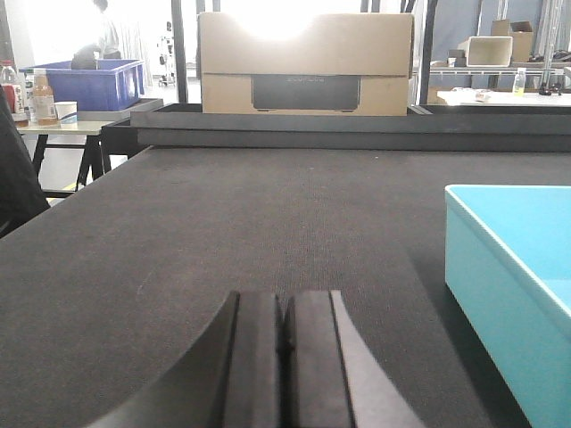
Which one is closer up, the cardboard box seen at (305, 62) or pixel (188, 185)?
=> pixel (188, 185)
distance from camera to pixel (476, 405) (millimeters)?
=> roughly 301 mm
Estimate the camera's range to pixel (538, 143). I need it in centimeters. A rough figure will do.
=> roughly 97 cm
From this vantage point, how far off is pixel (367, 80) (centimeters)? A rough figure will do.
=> roughly 96 cm
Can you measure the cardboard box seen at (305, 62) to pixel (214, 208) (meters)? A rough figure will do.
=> roughly 0.46 m
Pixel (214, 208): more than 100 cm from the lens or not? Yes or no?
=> no
